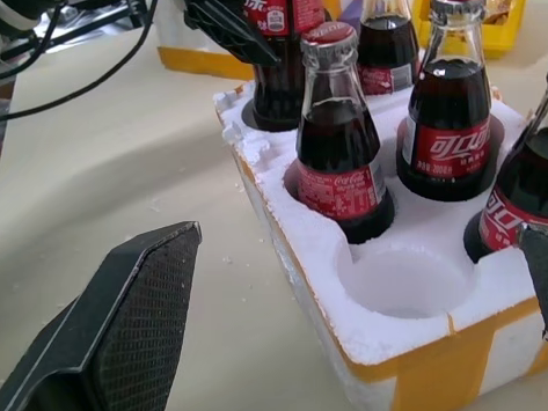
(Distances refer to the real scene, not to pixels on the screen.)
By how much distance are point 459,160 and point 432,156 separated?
15mm

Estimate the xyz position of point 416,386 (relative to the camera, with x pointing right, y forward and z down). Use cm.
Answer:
(6.4, 20.1, 8.1)

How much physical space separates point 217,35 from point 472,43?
0.16 meters

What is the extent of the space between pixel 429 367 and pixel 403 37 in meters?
0.23

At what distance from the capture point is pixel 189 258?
95 millimetres

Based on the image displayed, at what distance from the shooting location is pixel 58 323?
0.07 meters

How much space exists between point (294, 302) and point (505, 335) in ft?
0.53

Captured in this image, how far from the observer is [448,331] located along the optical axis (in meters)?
0.18

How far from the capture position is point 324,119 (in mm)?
233

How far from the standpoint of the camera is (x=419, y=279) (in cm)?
24.1

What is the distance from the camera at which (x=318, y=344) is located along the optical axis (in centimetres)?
30.5

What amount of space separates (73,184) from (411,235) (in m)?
0.37

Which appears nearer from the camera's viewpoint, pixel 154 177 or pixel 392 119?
pixel 392 119

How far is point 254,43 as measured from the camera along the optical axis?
29.3 centimetres

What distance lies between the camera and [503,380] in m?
0.24

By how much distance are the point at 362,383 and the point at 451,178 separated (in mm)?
136

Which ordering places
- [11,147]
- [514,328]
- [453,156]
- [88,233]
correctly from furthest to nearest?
[11,147] > [88,233] > [453,156] > [514,328]

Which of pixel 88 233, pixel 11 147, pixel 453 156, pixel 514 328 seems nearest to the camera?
pixel 514 328

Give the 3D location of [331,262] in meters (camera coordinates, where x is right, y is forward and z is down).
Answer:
(0.028, 0.222, 0.028)

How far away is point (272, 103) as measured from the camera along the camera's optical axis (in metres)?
0.32

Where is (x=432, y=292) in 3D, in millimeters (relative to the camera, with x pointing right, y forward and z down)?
(82, 233, 45)

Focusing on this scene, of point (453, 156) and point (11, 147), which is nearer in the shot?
point (453, 156)

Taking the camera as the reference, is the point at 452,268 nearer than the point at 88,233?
Yes
